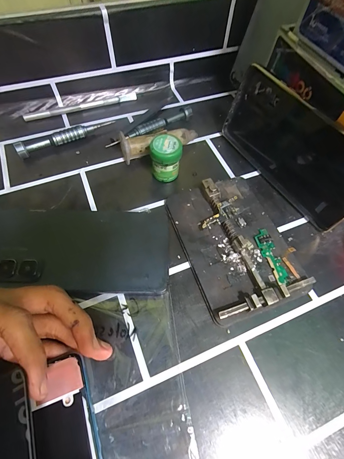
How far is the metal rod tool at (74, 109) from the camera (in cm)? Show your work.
Opposite edges: (23, 119), (137, 96)
True size across the view ≈ 14.8 cm
Size in the image = √((137 - 23)² + (119 - 96)²) = 116 px
Focal length ≈ 240 px
Depth = focal length · true size / size in the image = 240 · 14.8 / 116 = 30.6 cm
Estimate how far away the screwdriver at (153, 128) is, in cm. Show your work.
Opposite edges: (105, 145), (192, 112)
True size across the view ≈ 11.1 cm
Size in the image = √((192 - 105)² + (145 - 112)²) = 93 px
Depth = focal length · true size / size in the image = 240 · 11.1 / 93 = 28.6 cm
